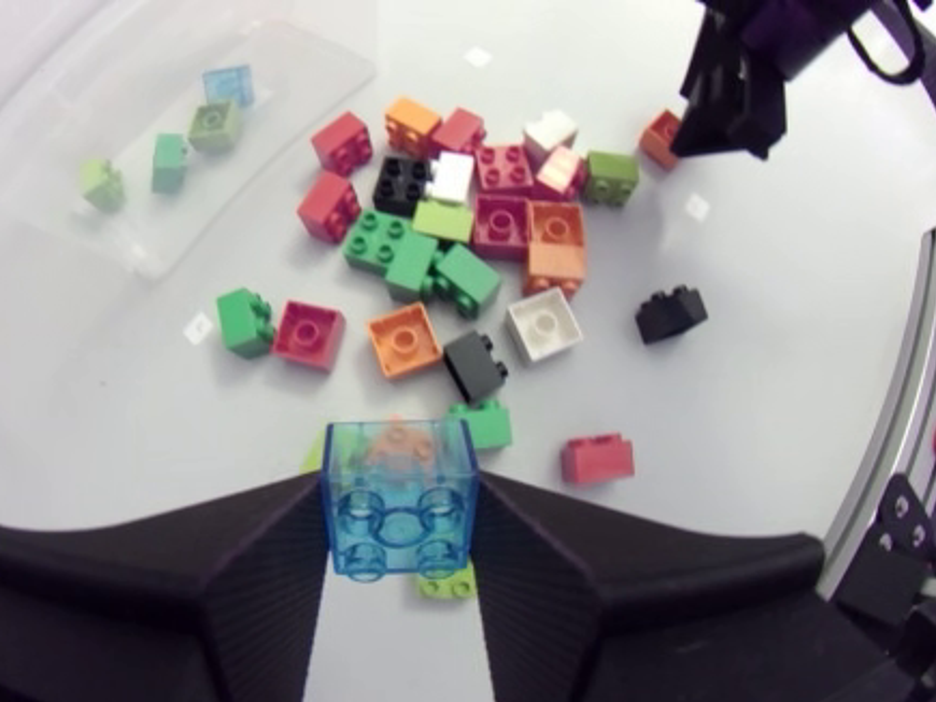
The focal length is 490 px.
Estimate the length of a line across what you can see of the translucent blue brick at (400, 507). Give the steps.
Actual span ≈ 3.4 cm
Edge pixels: (397, 422), (403, 573)
Span in pixels = √((403 - 397)² + (573 - 422)²) = 151 px
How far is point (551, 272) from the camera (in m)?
0.246
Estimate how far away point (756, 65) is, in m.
0.161
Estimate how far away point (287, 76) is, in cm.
25.1
